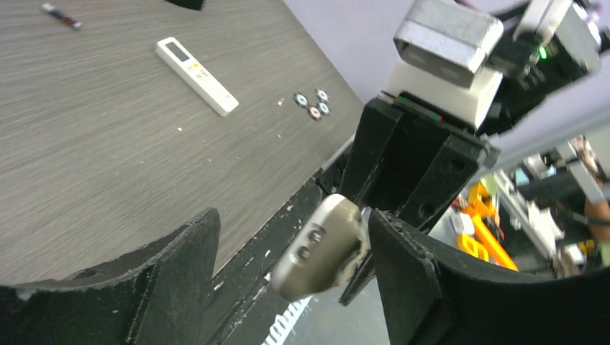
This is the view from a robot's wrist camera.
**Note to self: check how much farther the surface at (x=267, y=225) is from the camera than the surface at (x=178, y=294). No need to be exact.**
392 mm

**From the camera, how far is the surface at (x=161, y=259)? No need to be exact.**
88 mm

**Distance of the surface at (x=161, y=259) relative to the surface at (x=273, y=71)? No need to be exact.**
625 mm

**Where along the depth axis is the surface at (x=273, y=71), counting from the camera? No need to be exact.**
663 mm

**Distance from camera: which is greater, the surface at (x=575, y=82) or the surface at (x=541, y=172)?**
the surface at (x=541, y=172)

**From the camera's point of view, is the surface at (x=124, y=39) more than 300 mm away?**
yes

